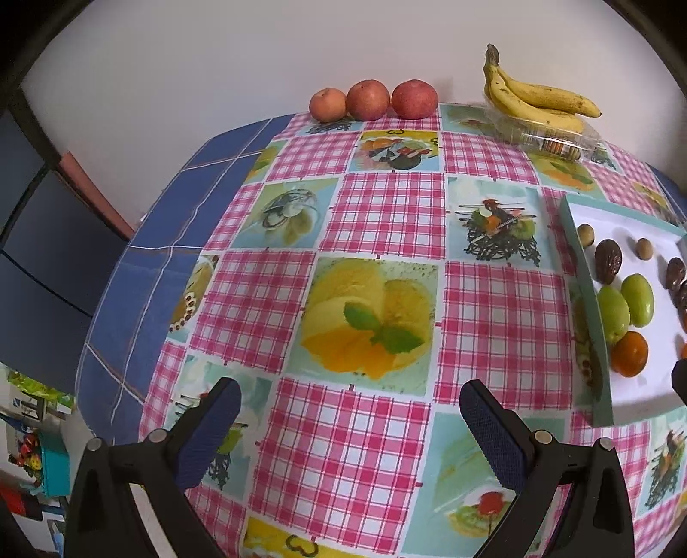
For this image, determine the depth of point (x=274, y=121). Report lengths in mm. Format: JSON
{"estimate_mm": 472}
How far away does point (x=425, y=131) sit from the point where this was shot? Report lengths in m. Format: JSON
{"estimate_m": 0.331}
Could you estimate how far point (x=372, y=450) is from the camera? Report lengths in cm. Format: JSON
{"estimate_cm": 17.1}
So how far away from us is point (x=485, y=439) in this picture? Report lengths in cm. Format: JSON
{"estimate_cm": 7.8}
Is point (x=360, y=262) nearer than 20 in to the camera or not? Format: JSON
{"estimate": true}
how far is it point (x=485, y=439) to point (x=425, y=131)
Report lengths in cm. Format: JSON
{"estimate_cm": 40.9}
